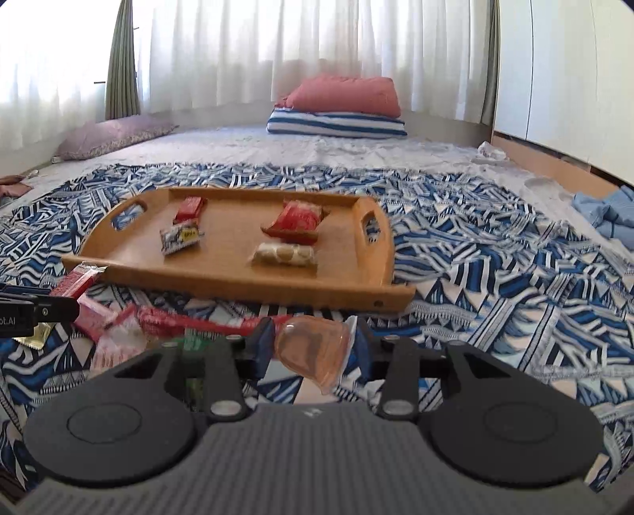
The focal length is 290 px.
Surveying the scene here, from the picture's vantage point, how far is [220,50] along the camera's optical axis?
4.518 ft

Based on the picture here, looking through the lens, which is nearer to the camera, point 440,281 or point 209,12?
point 440,281

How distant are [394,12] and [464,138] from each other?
2.898ft

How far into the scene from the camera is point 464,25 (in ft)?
3.918

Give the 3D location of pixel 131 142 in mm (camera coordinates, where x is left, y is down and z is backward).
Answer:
(925, -563, -1217)

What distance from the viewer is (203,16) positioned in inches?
49.27

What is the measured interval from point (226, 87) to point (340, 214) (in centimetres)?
151.3

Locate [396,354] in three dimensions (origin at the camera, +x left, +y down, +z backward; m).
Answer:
(-0.025, 0.031, -0.083)

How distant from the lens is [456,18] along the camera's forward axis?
1179mm

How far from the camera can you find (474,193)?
59.9 cm

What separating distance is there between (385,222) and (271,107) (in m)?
1.509

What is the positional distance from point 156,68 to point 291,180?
160.2cm

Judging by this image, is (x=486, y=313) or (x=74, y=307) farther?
(x=486, y=313)

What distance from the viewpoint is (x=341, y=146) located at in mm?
1024

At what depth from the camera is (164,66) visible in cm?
139.5

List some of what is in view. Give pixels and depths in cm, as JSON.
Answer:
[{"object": "blue-and-white patterned cloth", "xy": [495, 277], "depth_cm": 29.1}, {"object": "translucent pinkish jelly cup", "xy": [312, 349], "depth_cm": 13.5}]

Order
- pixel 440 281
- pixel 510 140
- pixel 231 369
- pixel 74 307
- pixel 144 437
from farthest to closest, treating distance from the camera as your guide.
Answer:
1. pixel 510 140
2. pixel 440 281
3. pixel 74 307
4. pixel 231 369
5. pixel 144 437

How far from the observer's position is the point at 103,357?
14.4 centimetres
